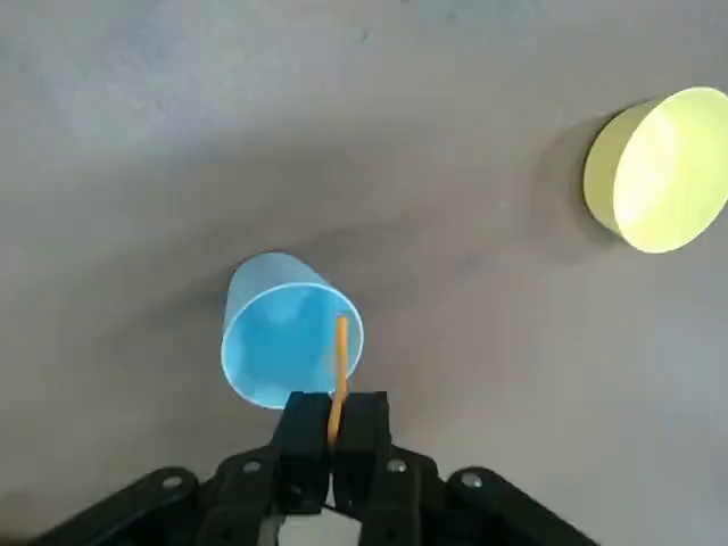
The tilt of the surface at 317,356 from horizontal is 83 degrees.
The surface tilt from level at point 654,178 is 10 degrees.
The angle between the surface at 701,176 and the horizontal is 70 degrees.
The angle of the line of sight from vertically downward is 26 degrees.
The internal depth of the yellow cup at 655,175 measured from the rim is 0.041m.
